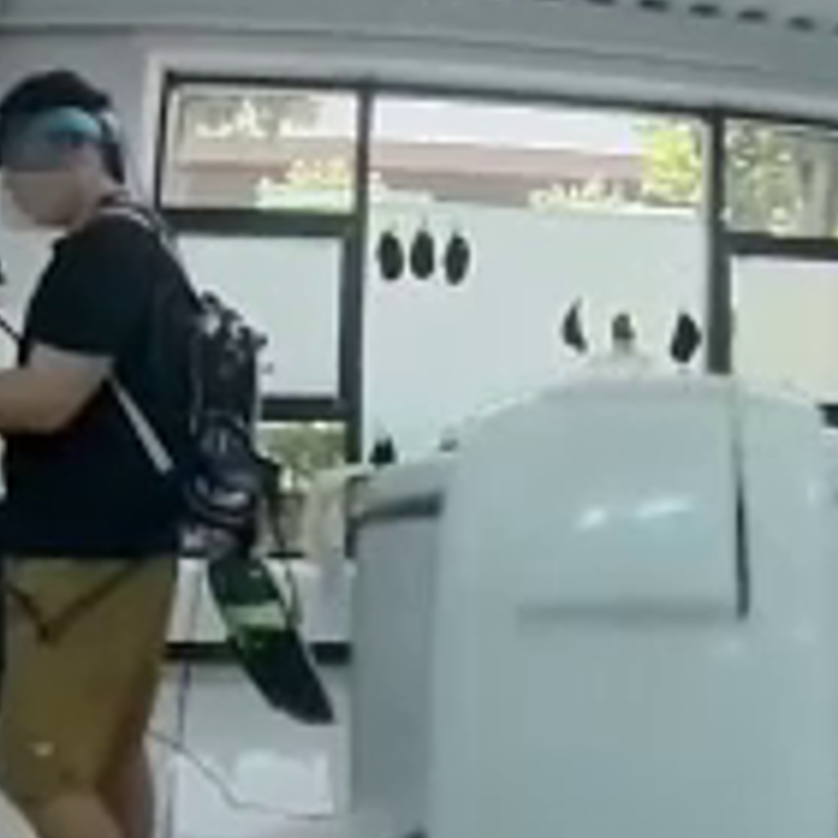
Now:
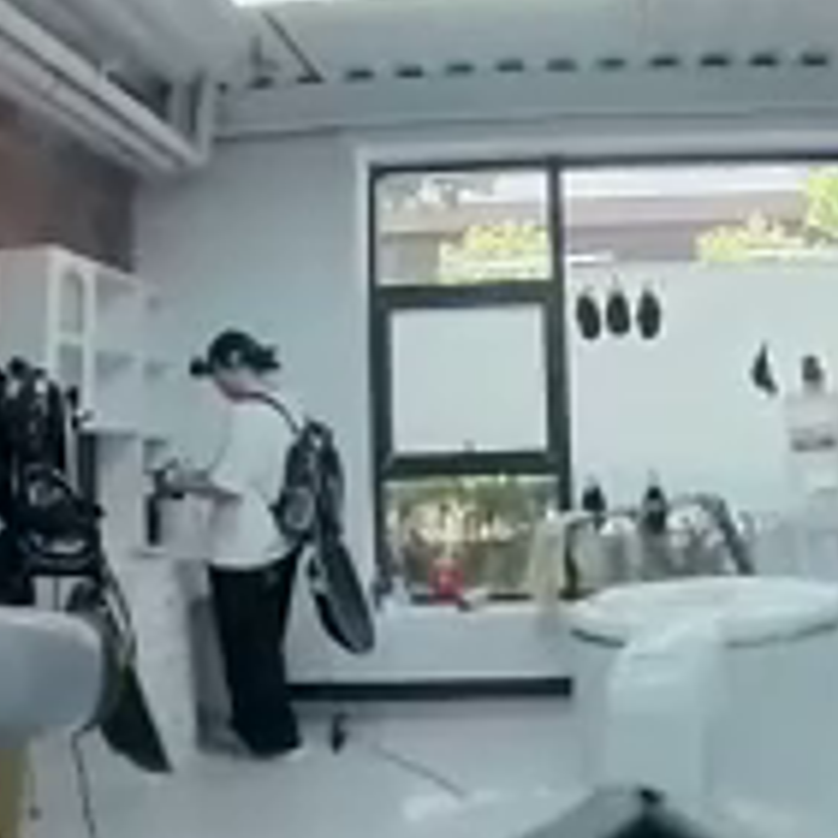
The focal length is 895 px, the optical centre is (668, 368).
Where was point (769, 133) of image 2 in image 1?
[599, 77]
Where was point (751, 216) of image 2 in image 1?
[579, 173]
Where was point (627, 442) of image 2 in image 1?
[422, 394]
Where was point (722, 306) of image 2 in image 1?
[534, 255]
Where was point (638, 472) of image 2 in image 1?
[434, 426]
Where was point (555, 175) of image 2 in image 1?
[366, 100]
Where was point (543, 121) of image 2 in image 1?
[356, 39]
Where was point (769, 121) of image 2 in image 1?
[600, 64]
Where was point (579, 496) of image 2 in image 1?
[368, 447]
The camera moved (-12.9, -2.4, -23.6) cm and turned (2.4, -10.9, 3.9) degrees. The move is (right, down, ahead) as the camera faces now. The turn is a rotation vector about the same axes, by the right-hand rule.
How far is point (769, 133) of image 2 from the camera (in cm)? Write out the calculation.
Match in image 1: (599, 77)
Lens distortion: too large to triangulate
Depth ~ 430.8 cm
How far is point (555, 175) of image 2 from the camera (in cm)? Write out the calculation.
Match in image 1: (366, 100)
Lens distortion: too large to triangulate
Depth ~ 446.4 cm
